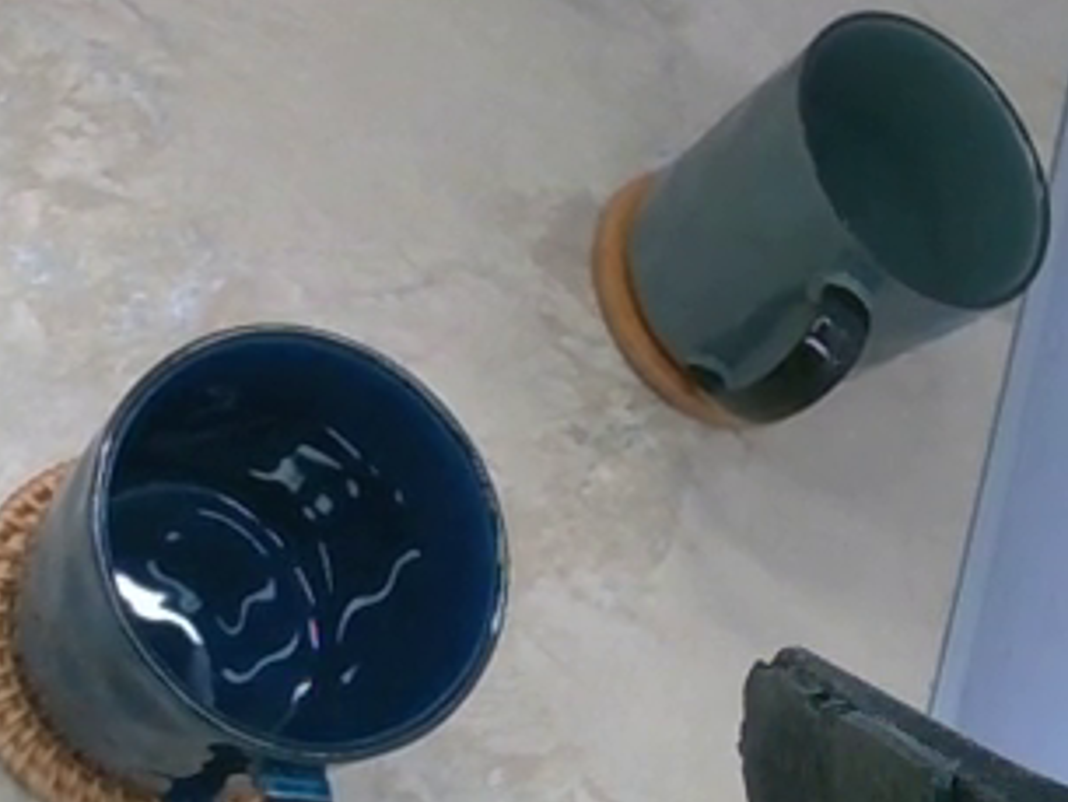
How much is the width of the dark grey-green cup at (887, 134), in centimetres?
=> 8.1 centimetres
Compute the real length of the dark grey-green cup at (887, 134). Answer in centimetres.
=> 11.6 centimetres
need distance the dark grey-green cup at (887, 134) to the dark blue cup at (267, 562)
Answer in centimetres.
=> 22.6 centimetres
Give me the depth of the dark grey-green cup at (887, 134). Answer in centimetres.
=> 44.0 centimetres
